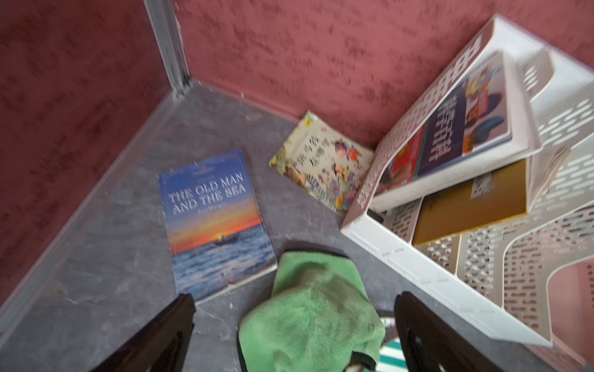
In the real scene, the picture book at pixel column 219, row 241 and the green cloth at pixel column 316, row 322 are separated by 18.2 centimeters, point to point.
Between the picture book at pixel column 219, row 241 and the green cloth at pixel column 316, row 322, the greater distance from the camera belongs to the picture book.
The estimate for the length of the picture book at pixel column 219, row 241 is 20.9 centimeters.
